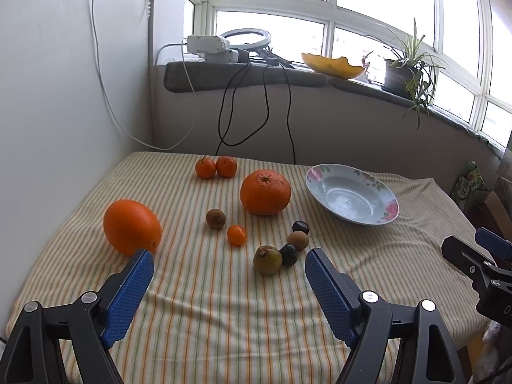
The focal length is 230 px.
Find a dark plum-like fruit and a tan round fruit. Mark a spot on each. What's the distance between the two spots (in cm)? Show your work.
Dark plum-like fruit: pixel (288, 254), depth: about 24.3 cm
Tan round fruit: pixel (298, 239), depth: about 26.3 cm
Offset across the image: about 2.2 cm
Depth offset = 26.3 - 24.3 = 2.0 cm
Straight-line distance = sqrt(offset across the image^2 + depth offset^2) = sqrt(2.2^2 + 2.0^2) = 3.0 cm
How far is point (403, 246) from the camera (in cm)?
26.6
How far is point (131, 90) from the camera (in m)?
0.457
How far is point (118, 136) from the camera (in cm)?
43.4
